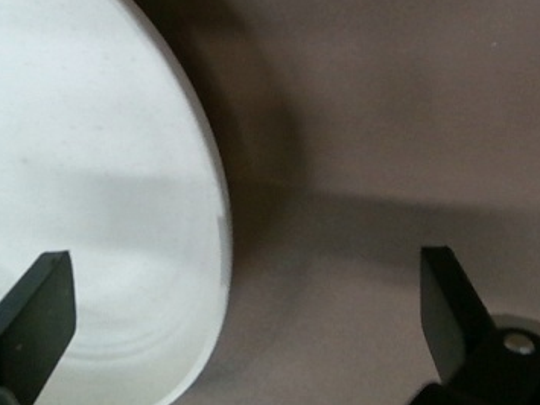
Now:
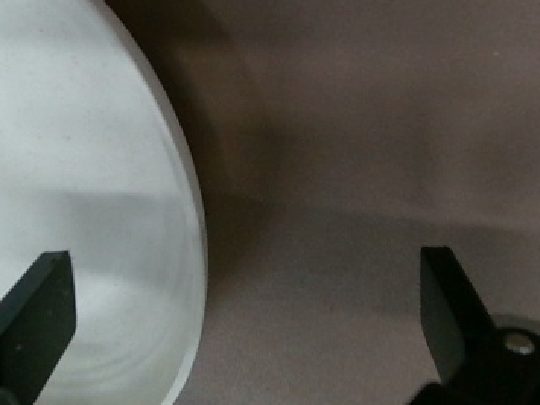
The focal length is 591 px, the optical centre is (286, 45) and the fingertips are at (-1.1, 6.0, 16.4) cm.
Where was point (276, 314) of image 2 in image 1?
[296, 287]
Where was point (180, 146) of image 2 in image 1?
[205, 134]
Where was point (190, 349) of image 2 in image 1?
[215, 324]
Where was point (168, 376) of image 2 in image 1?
[195, 349]
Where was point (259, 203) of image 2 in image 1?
[280, 185]
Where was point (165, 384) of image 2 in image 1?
[192, 356]
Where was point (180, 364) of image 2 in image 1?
[205, 339]
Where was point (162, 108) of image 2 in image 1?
[187, 99]
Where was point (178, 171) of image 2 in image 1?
[203, 157]
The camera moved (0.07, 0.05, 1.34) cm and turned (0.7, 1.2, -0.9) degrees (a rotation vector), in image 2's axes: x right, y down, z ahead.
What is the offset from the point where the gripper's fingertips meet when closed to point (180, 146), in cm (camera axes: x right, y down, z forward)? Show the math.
In image 1: (205, 134)
Lens distortion: small
Corrected for the turn = (205, 134) rotated by (-0.7, -1.2, 0.9) degrees = (191, 140)
Disparity in x = 191 − 180 = 11 px
Pixels from centre = 191 − 286 = -95 px
Depth = (focal length × move right − pixels from centre × move ahead) ÷ disparity = (591 × 0.07 − (-95) × 1.34) ÷ 11 = (41.37 − (-127.3)) ÷ 11 = 168.67 ÷ 11 = 15.3 cm
Right of the camera = (x − centre x) × depth ÷ focal length = (180 − 286) × 15.3 ÷ 591 = -2.7 cm
Down from the camera = (y − centre y) × depth ÷ focal length = (146 − 45) × 15.3 ÷ 591 = 2.6 cm
Offset = (right, down, depth) − fingertips = (-2.7, 2.6, 15.3) − (-1.1, 6.0, 16.4) = (-1.6, -3.4, -1.1) cm
Would the fingertips close on that exact spot? no
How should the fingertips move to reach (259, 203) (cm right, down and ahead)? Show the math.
In image 1: (280, 185)
Lens distortion: small, but there's too little parallax to triangulate reliably
Estimated depth ≈ 17.5 cm
Right of the camera = (x − centre x) × depth ÷ focal length = (259 − 286) × 17.5 ÷ 591 = -0.8 cm
Down from the camera = (y − centre y) × depth ÷ focal length = (203 − 45) × 17.5 ÷ 591 = 4.7 cm
Offset = (right, down, depth) − fingertips = (-0.8, 4.7, 17.5) − (-1.1, 6.0, 16.4) = (0.3, -1.3, 1.1) cm
Would the fingertips close on that exact spot? maybe
